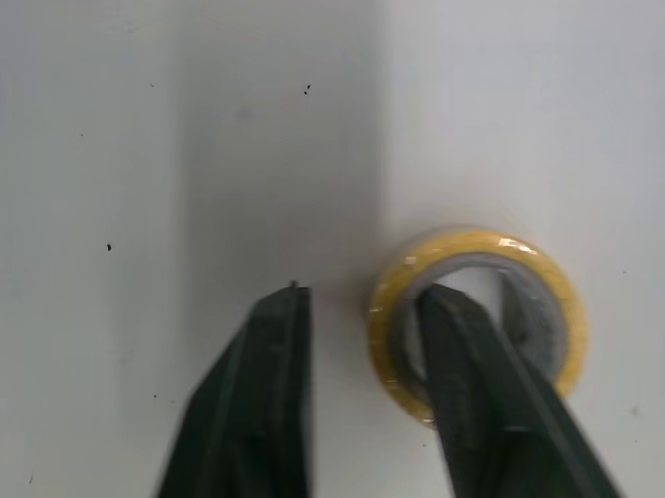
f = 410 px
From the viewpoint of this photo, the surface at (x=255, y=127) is 10.4 centimeters away.
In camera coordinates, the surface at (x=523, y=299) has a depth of 9.4 centimeters.
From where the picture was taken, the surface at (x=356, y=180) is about 10.6 centimeters away.
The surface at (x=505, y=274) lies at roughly 9.3 centimeters from the camera.
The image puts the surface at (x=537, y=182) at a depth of 10.5 centimeters.
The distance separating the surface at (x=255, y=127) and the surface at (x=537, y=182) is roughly 7.4 centimeters.
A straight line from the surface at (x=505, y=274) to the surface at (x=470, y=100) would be 4.5 centimeters long.
